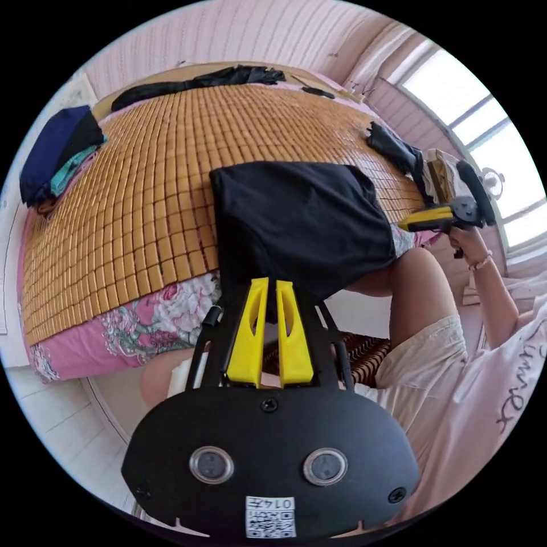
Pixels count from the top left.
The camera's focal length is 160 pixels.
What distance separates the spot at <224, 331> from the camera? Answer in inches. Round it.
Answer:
3 inches or so.
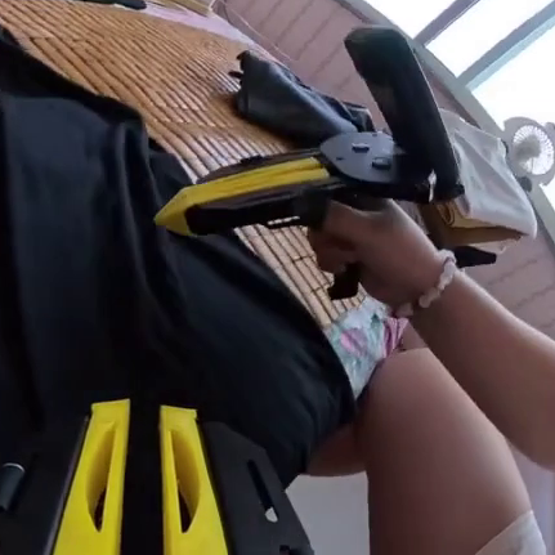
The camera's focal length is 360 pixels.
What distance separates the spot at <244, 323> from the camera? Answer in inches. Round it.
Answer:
13 inches or so.
